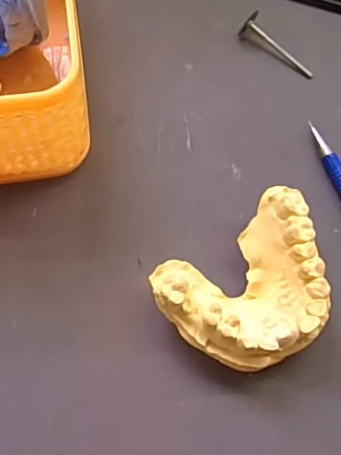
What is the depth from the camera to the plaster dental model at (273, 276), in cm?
20.2
